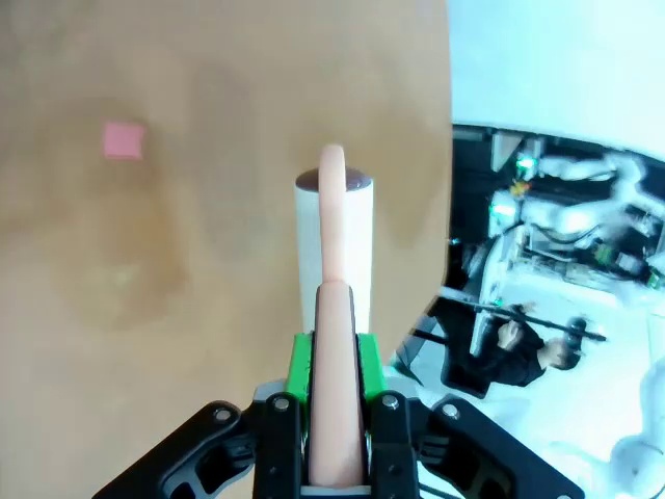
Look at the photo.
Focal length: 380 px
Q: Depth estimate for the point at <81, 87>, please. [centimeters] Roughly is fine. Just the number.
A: 15
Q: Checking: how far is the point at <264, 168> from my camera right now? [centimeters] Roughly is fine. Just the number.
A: 28
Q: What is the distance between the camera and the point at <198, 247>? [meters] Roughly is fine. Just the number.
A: 0.25
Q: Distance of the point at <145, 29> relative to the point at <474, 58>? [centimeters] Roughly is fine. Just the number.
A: 116
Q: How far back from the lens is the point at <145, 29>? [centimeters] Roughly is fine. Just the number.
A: 17
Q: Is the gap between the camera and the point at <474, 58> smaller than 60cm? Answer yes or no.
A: No
